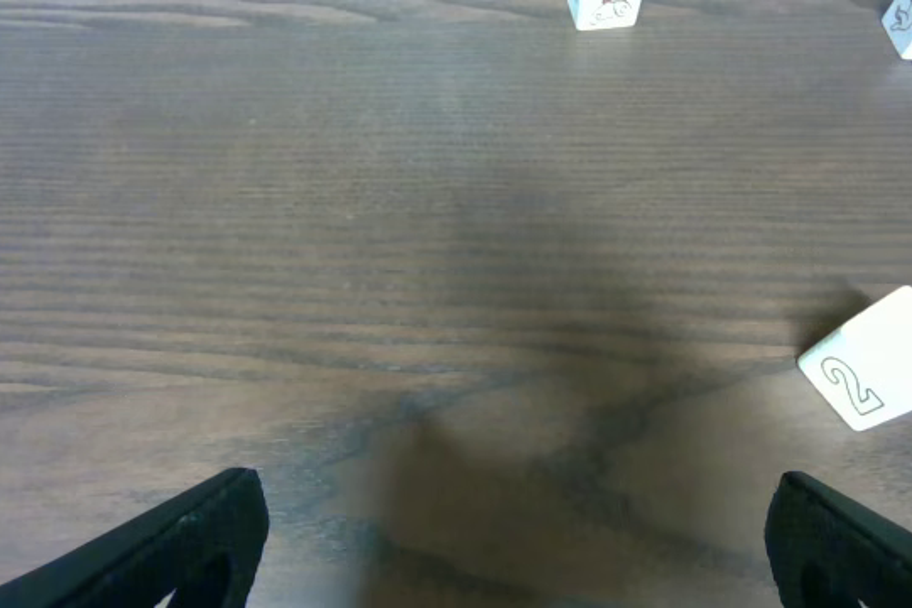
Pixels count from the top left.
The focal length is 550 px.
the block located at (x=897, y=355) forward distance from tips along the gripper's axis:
6.7cm
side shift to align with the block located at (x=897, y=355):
11.5cm right
